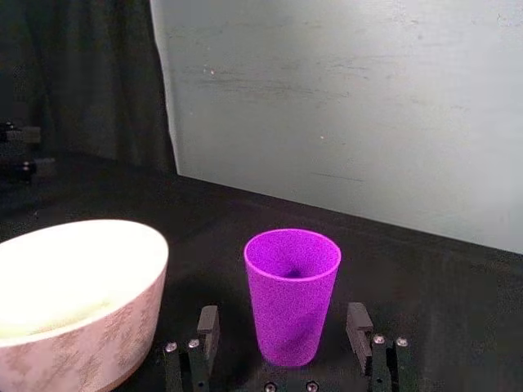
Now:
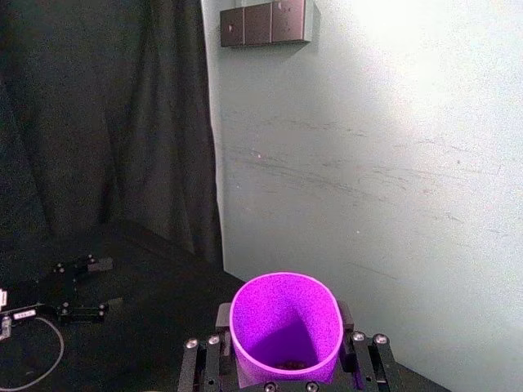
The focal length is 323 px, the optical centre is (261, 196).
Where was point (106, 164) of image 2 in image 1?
[33, 81]
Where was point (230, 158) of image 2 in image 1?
[180, 82]
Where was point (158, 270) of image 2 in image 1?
[103, 179]
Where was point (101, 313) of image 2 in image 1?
[26, 168]
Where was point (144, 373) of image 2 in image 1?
hidden
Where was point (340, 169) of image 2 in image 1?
[299, 70]
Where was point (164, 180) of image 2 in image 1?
[107, 107]
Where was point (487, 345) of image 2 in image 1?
[452, 230]
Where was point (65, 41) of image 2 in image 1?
out of view
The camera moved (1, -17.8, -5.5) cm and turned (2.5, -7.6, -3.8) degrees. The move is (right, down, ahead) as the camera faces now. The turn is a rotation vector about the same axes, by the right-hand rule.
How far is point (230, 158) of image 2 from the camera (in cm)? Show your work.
Same point in image 1: (180, 82)
Lens distortion: small
Without the rotation = (180, 82) rotated by (-2.5, 7.6, 3.8) degrees = (232, 96)
Parallax in y = 96 − 158 = -62 px
Pixels from centre = 96 − 196 = -100 px
Depth = (focal length × move down − pixels from centre × move ahead) ÷ parallax = (323 × (-17.8) − (-100) × (-5.5)) ÷ (-62) = (-5749.4 − 550) ÷ (-62) = -6299.4 ÷ (-62) = 101.6 cm
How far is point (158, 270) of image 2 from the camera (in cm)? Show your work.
Same point in image 1: (103, 179)
Lens distortion: small
Without the rotation = (103, 179) rotated by (-2.5, 7.6, 3.8) degrees = (154, 185)
Parallax in y = 185 − 270 = -85 px
Pixels from centre = 185 − 196 = -11 px
Depth = (focal length × move down − pixels from centre × move ahead) ÷ parallax = (323 × (-17.8) − (-11) × (-5.5)) ÷ (-85) = (-5749.4 − 60.5) ÷ (-85) = -5809.9 ÷ (-85) = 68.4 cm
